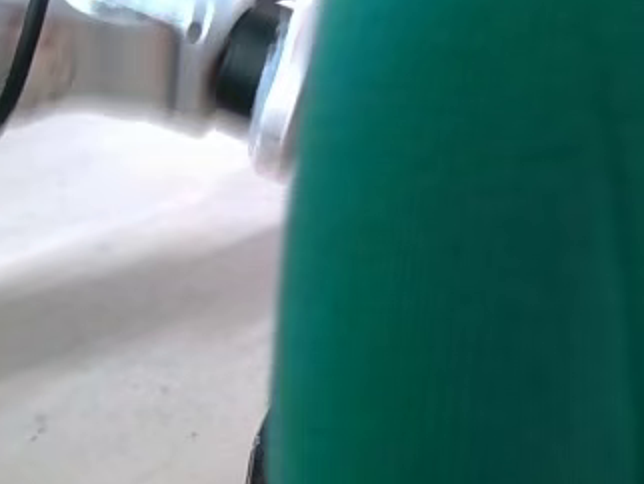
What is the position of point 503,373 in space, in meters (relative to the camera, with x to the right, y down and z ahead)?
(0.013, 0.009, 0.056)

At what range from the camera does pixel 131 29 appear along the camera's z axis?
289mm

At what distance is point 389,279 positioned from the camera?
57 mm

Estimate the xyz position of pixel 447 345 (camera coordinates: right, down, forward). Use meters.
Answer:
(0.009, 0.007, 0.056)

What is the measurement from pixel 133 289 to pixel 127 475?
0.11m

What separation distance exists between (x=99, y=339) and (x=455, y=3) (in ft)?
1.03

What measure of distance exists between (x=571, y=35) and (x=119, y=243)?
1.246 ft

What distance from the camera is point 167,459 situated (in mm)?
276

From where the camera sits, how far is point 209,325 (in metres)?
0.34

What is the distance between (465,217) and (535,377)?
1.3 cm

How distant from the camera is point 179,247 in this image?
15.56 inches

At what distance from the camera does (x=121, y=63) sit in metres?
0.30

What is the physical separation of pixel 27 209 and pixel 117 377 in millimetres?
180

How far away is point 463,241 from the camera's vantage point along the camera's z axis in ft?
0.18

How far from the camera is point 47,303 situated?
0.37 metres

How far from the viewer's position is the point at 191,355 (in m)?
0.32

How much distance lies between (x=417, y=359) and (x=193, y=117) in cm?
27.0

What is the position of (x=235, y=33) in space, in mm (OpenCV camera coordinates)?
(-32, -79, 293)
